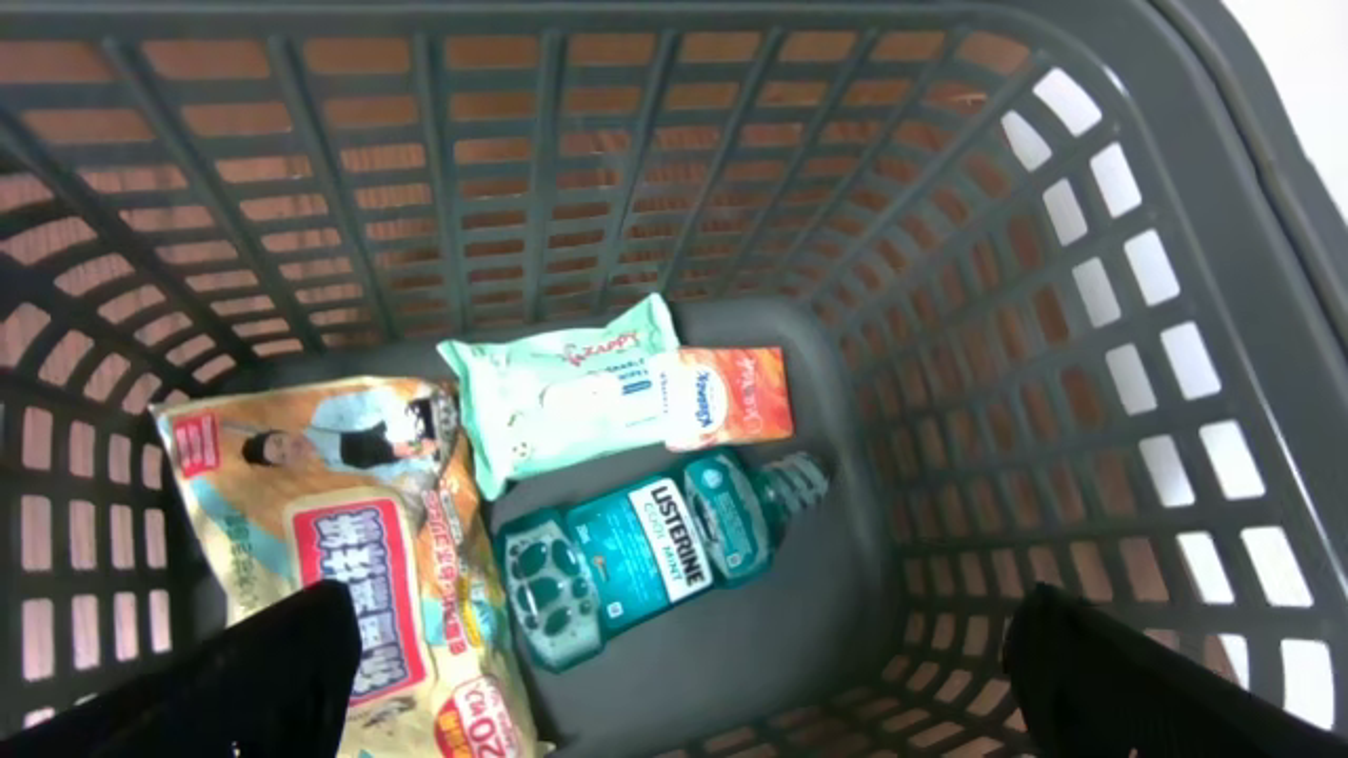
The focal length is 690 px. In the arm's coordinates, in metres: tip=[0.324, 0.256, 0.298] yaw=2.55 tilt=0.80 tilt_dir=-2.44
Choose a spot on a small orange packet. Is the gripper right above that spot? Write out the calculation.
Small orange packet: at (727, 396)
Where the gripper would land: (535, 604)
Error right in the picture: about 0.095 m
Error up in the picture: about 0.108 m
Picture right, in the arm's axes = (cos(yaw), sin(yaw)) = (cos(2.55), sin(2.55)) = (-0.830, 0.558)
Picture up, in the arm's axes = (-sin(yaw), cos(yaw)) = (-0.558, -0.830)
Move = error right * picture right + error up * picture up = 0.095 * (-0.830, 0.558) + 0.108 * (-0.558, -0.830) = (-0.139, -0.037) m
Target = tip + move = (0.324, 0.256) + (-0.139, -0.037) = (0.185, 0.219) m
Length of the move = sqrt((-0.139)^2 + (-0.037)^2) = 0.144 m
Lined up (within 0.02 m)? 0.144 >= 0.02, so no
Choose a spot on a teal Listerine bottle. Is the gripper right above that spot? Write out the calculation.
Teal Listerine bottle: at (632, 559)
Where the gripper would land: (535, 604)
Error right in the picture: about 0.045 m
Error up in the picture: about 0.022 m
Picture right, in the arm's axes = (cos(yaw), sin(yaw)) = (cos(2.55), sin(2.55)) = (-0.830, 0.558)
Picture up, in the arm's axes = (-sin(yaw), cos(yaw)) = (-0.558, -0.830)
Move = error right * picture right + error up * picture up = 0.045 * (-0.830, 0.558) + 0.022 * (-0.558, -0.830) = (-0.050, 0.007) m
Target = tip + move = (0.324, 0.256) + (-0.050, 0.007) = (0.274, 0.263) m
Length of the move = sqrt((-0.050)^2 + 0.007^2) = 0.050 m
Lined up (within 0.02 m)? 0.050 >= 0.02, so no
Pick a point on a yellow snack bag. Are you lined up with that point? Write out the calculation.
Yellow snack bag: at (338, 550)
Where the gripper would land: (535, 604)
Error right in the picture: about -0.087 m
Error up in the picture: about 0.021 m
Picture right, in the arm's axes = (cos(yaw), sin(yaw)) = (cos(2.55), sin(2.55)) = (-0.830, 0.558)
Picture up, in the arm's axes = (-sin(yaw), cos(yaw)) = (-0.558, -0.830)
Move = error right * picture right + error up * picture up = -0.087 * (-0.830, 0.558) + 0.021 * (-0.558, -0.830) = (0.060, -0.066) m
Target = tip + move = (0.324, 0.256) + (0.060, -0.066) = (0.384, 0.190) m
Length of the move = sqrt(0.060^2 + (-0.066)^2) = 0.089 m
Lined up (within 0.02 m)? 0.089 >= 0.02, so no
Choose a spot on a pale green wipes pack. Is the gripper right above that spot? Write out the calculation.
Pale green wipes pack: at (565, 390)
Where the gripper would land: (535, 604)
Error right in the picture: about 0.008 m
Error up in the picture: about 0.106 m
Picture right, in the arm's axes = (cos(yaw), sin(yaw)) = (cos(2.55), sin(2.55)) = (-0.830, 0.558)
Picture up, in the arm's axes = (-sin(yaw), cos(yaw)) = (-0.558, -0.830)
Move = error right * picture right + error up * picture up = 0.008 * (-0.830, 0.558) + 0.106 * (-0.558, -0.830) = (-0.066, -0.084) m
Target = tip + move = (0.324, 0.256) + (-0.066, -0.084) = (0.258, 0.172) m
Length of the move = sqrt((-0.066)^2 + (-0.084)^2) = 0.107 m
Lined up (within 0.02 m)? 0.107 >= 0.02, so no
